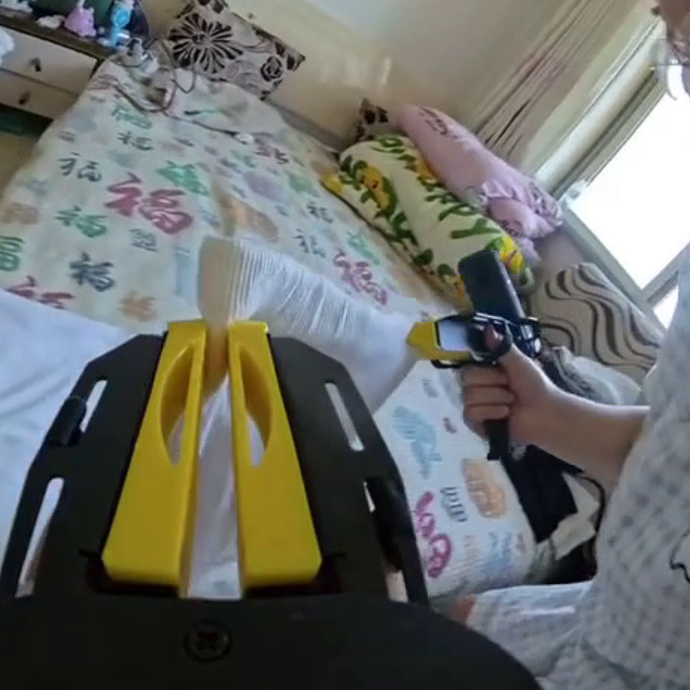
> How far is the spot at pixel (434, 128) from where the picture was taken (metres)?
1.94
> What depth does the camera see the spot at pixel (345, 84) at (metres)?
2.17
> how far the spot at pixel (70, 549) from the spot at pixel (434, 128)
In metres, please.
2.24
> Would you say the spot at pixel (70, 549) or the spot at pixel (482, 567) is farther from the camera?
spot at pixel (482, 567)
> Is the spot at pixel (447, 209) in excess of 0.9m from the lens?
yes
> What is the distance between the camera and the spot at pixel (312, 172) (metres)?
1.78
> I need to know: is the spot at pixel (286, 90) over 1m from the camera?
yes
